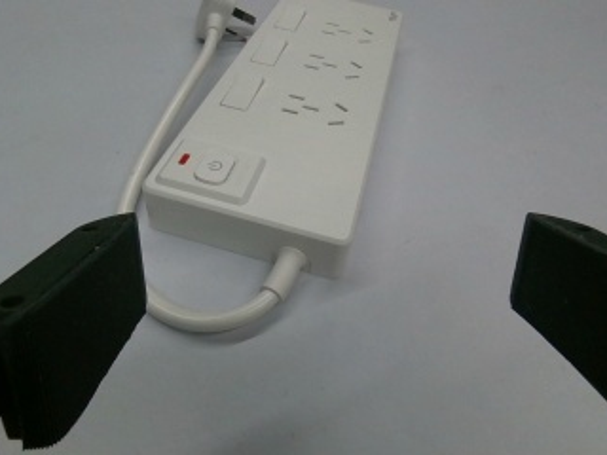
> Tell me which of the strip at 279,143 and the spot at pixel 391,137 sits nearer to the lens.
That's the strip at 279,143.
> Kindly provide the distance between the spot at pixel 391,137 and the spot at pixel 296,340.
Just about 133 mm.
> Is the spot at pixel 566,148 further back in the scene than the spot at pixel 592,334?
yep
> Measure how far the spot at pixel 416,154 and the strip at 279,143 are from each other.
About 83 mm apart.
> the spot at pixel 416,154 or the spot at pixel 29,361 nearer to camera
It's the spot at pixel 29,361.
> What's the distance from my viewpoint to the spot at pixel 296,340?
About 156 mm.
